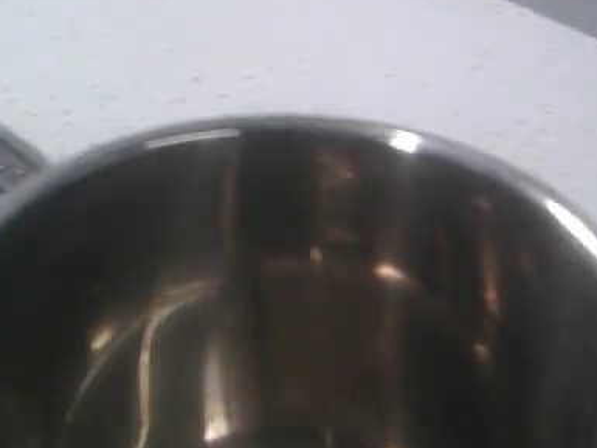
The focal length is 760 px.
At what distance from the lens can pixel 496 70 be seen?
41.6 cm

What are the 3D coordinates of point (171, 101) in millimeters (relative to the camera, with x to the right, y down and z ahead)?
(-64, -62, 386)

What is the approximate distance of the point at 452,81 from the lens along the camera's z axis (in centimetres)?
40.8

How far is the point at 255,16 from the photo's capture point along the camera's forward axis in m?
0.436

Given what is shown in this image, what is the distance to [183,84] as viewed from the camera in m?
0.395

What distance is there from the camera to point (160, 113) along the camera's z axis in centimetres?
37.9

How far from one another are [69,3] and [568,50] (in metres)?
0.279

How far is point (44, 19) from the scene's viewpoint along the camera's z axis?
0.422m

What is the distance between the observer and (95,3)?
0.434 m

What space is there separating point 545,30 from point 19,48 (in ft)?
0.950

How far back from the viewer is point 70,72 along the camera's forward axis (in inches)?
15.54

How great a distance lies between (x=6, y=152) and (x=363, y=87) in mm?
190

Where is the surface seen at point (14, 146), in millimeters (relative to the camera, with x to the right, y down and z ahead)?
(-104, -28, 280)

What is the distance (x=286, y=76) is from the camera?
1.324ft

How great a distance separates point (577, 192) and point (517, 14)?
139 millimetres

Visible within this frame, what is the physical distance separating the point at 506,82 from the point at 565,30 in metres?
0.065

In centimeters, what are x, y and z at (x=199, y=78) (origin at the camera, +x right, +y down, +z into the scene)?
(-5.2, -7.6, 39.8)

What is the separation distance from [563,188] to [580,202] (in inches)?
0.40
